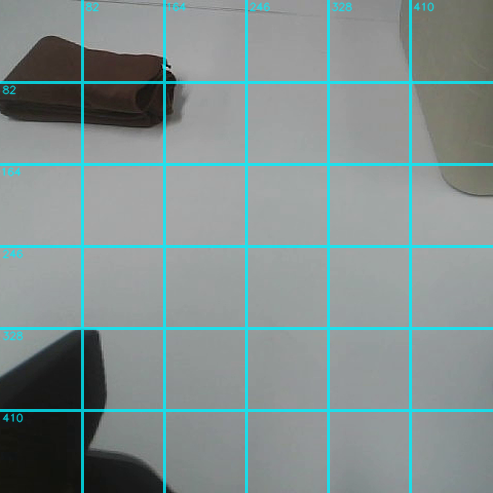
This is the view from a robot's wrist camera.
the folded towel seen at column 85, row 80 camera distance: 51cm
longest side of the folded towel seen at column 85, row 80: 13cm
